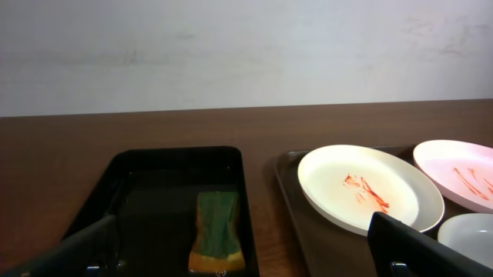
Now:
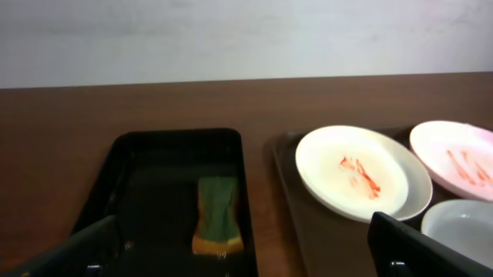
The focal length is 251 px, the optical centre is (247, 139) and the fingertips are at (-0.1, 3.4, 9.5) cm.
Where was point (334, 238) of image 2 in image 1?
[344, 254]
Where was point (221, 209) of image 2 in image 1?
[221, 224]
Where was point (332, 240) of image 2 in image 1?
[341, 257]
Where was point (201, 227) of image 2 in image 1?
[199, 242]
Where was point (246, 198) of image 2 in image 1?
[248, 214]
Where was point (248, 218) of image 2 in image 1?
[250, 234]
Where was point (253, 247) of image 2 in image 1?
[256, 265]
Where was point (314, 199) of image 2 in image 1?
[320, 215]
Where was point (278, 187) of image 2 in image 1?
[281, 205]
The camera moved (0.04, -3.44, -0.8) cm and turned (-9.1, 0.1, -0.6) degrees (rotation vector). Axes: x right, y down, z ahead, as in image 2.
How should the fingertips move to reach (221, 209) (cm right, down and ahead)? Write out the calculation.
Match in image 1: (221, 224)
Lens distortion: small
Without the rotation = (221, 224) rotated by (9.1, -0.1, 0.6) degrees = (221, 181)
Shift in y = 181 - 209 = -28 px
Pixels from centre = 181 - 139 = 42 px
Depth = (focal length × move down - pixels from centre × move ahead) / shift = (251 × (-3.44) - 42 × (-0.8)) / (-28) = (-863.44 - (-33.6)) / (-28) = -829.84 / (-28) = 29.6 cm
Right of the camera ≈ -3.0 cm
Down from the camera ≈ 8.4 cm
From the fingertips = (right, down, depth) - fingertips = (-3.0, 8.4, 29.6) - (-0.1, 3.4, 9.5) = (-2.9, 5.0, 20.1) cm
Between the fingers? no
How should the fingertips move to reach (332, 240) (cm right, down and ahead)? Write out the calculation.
Match in image 1: (341, 257)
Lens distortion: small
Without the rotation = (341, 257) rotated by (9.1, -0.1, 0.6) degrees = (334, 212)
Shift in y = 212 - 240 = -28 px
Pixels from centre = 212 - 139 = 73 px
Depth = (focal length × move down - pixels from centre × move ahead) / shift = (251 × (-3.44) - 73 × (-0.8)) / (-28) = (-863.44 - (-58.4)) / (-28) = -805.04 / (-28) = 28.8 cm
Right of the camera ≈ 9.9 cm
Down from the camera ≈ 11.7 cm
From the fingertips = (right, down, depth) - fingertips = (9.9, 11.7, 28.8) - (-0.1, 3.4, 9.5) = (10.0, 8.3, 19.3) cm
Between the fingers? no
